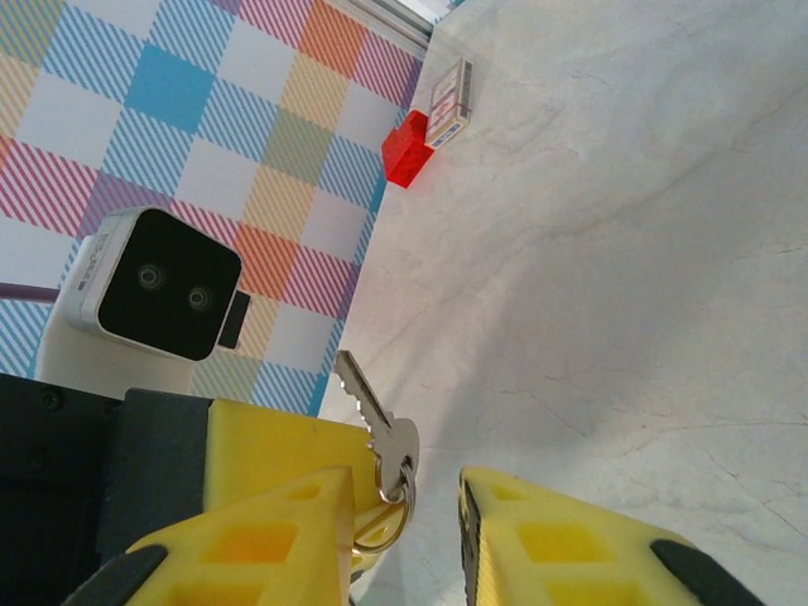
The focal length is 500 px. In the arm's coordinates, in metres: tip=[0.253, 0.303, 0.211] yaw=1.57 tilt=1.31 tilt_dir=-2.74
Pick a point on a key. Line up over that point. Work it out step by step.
Key: at (394, 436)
Spot straight below the gripper: right of the image
Offset right in the image ≈ -0.005 m
Offset up in the image ≈ 0.013 m
Image right, in the arm's axes = (cos(yaw), sin(yaw)) = (cos(1.57), sin(1.57)) = (0.001, 1.000)
Image up, in the arm's axes = (-sin(yaw), cos(yaw)) = (-1.000, 0.001)
Move = offset right · image right + offset up · image up = -0.005 · (0.001, 1.000) + 0.013 · (-1.000, 0.001) = (-0.013, -0.005) m
Target = tip + move = (0.253, 0.303) + (-0.013, -0.005) = (0.240, 0.298) m
Distance to move = √((-0.013)² + (-0.005)²) = 0.014 m
Lined up before moving (within 0.02 m)? 0.014 < 0.02, so yes
